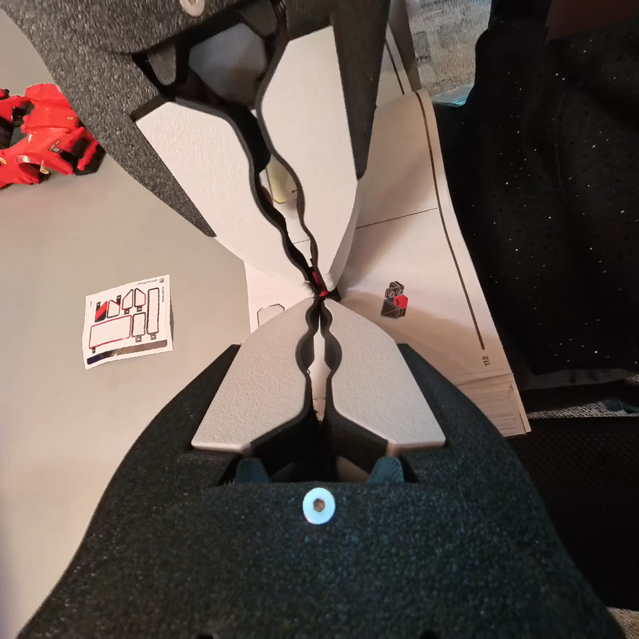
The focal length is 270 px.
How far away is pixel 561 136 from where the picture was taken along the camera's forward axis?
0.170m

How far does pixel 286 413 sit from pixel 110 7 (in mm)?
108

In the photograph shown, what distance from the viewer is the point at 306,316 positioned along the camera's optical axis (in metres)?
0.111

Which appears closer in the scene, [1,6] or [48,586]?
[1,6]

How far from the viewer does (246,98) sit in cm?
10.2

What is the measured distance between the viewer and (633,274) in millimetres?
147

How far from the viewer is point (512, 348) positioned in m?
0.220

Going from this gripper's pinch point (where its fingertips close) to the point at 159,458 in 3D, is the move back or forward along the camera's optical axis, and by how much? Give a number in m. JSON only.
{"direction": "back", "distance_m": 0.082}

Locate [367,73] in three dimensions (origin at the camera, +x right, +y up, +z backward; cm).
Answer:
(1.4, 7.3, -7.9)

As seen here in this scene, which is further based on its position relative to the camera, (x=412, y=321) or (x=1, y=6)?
(x=412, y=321)

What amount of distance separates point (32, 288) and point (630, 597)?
0.420 m

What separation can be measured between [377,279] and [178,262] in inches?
5.29

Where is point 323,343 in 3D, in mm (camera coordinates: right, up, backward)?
(2, -14, -151)

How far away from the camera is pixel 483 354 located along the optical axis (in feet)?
0.446

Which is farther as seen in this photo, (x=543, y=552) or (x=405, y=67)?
(x=405, y=67)

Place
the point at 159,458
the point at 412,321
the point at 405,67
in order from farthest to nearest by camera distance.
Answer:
the point at 405,67 → the point at 412,321 → the point at 159,458

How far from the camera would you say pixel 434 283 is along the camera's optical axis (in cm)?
14.7

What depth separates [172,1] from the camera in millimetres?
64

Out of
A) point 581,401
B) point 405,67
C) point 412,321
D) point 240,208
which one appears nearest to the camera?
point 240,208

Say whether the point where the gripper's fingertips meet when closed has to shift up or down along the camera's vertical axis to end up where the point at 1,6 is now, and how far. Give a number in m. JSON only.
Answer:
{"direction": "up", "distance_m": 0.065}

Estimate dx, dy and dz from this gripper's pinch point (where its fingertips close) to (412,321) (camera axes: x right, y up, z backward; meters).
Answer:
(0.051, -0.010, -0.001)

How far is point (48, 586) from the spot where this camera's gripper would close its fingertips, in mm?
221

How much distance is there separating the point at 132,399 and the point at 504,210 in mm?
284

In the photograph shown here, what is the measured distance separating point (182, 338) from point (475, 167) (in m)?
0.247

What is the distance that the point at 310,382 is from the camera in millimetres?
81

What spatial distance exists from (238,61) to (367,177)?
9.4 cm

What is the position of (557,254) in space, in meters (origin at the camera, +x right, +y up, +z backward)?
(0.158, 0.043, -0.177)
